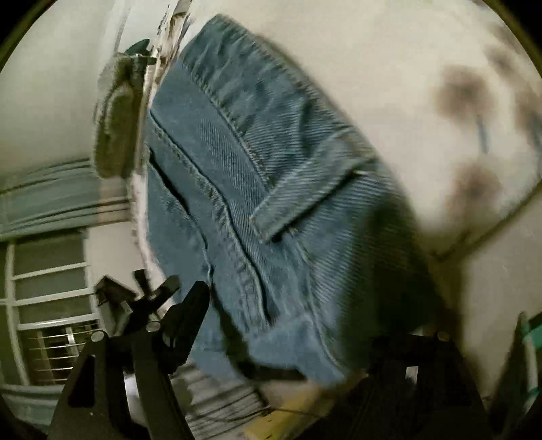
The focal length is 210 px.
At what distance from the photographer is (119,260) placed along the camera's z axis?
4.453 feet

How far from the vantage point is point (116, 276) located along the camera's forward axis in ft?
4.190
